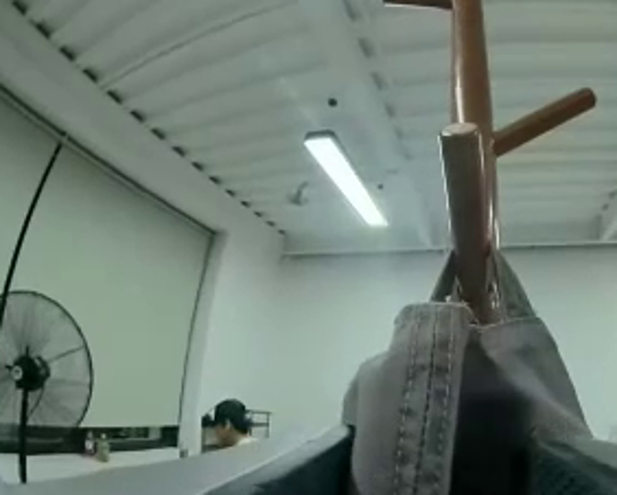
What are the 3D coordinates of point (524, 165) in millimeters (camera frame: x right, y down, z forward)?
(2171, -909, 2898)

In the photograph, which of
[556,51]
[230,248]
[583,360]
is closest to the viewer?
[556,51]

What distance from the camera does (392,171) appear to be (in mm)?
3251

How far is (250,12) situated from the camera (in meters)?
2.176

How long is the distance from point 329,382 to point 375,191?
9.311ft

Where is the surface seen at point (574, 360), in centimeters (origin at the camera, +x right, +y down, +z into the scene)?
(339.0, 152.6, 325.2)

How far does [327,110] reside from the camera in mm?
2936

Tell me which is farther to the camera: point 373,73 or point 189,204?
point 189,204

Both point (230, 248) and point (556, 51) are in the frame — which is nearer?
point (556, 51)

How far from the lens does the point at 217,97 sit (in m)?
3.050

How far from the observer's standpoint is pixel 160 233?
14.254 ft

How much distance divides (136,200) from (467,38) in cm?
435.7

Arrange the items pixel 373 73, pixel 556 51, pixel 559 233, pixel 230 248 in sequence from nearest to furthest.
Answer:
pixel 556 51, pixel 373 73, pixel 559 233, pixel 230 248

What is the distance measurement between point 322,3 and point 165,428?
488.7 cm

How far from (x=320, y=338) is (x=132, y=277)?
2.698 m

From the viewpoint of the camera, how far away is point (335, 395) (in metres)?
4.663

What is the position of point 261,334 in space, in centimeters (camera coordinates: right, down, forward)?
(-77.3, 134.1, 533.6)

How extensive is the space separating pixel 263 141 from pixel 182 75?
1.027 metres

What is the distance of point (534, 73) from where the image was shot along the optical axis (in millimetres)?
1931

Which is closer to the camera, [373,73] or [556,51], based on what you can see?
[556,51]

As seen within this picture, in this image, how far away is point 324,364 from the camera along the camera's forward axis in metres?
4.896

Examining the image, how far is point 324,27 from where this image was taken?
188.2 centimetres

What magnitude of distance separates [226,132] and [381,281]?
2952 millimetres
